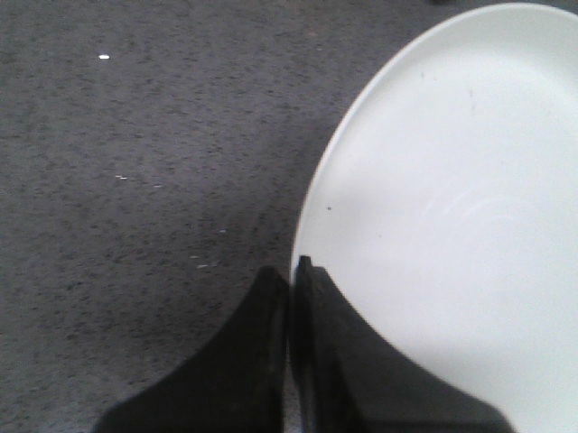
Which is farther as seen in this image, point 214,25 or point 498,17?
point 214,25

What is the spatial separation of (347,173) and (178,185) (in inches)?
6.66

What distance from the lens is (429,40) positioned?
159 millimetres

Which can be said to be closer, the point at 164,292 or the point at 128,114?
the point at 164,292

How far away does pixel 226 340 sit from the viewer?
82mm

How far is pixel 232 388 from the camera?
0.065 meters

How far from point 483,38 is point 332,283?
119mm

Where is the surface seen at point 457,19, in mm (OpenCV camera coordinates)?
(59, -63, 158)

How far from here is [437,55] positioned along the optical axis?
0.167m

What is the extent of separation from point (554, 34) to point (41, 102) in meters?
0.298

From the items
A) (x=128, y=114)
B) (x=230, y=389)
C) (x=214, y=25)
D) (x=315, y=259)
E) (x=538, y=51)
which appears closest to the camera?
(x=230, y=389)

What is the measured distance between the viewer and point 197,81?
328 millimetres

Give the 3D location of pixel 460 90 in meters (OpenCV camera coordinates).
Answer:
(0.066, -0.041, 0.174)

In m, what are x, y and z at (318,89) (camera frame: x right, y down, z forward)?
(0.022, -0.084, 0.348)

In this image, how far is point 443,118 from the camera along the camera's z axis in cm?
17.2

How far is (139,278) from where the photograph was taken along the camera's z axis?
0.275 meters

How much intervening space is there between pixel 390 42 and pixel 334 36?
4.9cm

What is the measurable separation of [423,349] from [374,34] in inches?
11.26

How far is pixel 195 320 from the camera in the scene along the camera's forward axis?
0.895ft

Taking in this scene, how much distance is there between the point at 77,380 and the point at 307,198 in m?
0.188

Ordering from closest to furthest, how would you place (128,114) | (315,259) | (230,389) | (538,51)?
(230,389) < (315,259) < (538,51) < (128,114)

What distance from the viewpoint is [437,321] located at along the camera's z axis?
0.171 meters
